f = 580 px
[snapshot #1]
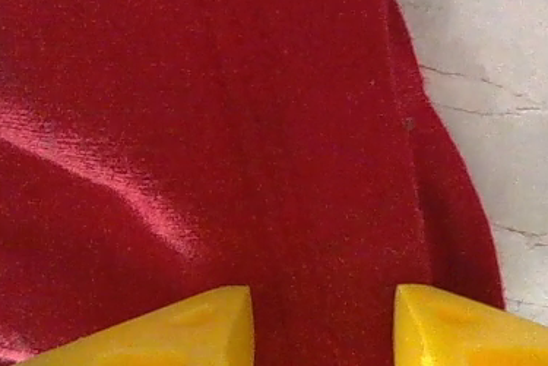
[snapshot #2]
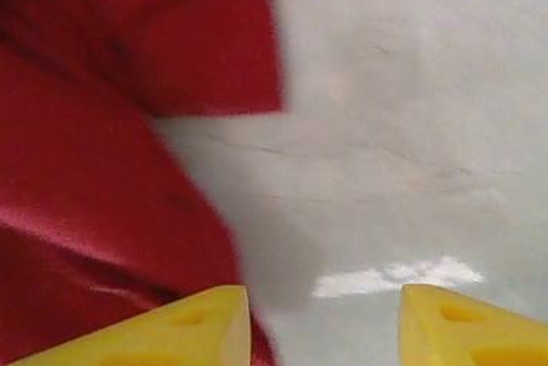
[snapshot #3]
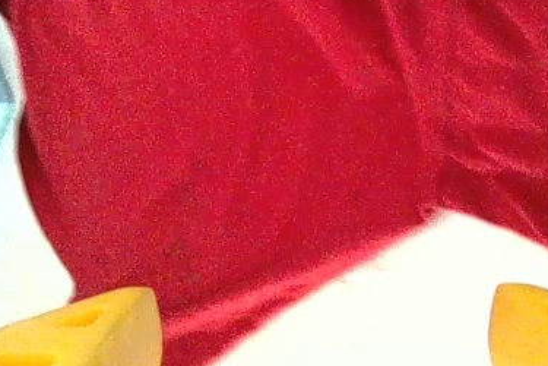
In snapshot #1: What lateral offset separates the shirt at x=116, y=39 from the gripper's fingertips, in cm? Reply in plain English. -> 3.1 centimetres to the left, more or less.
